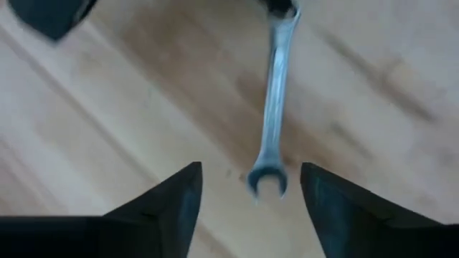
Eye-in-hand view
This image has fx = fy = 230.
Could you estimate how far the wrench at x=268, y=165 is from the fingertips of the gripper? -> 5.3 centimetres
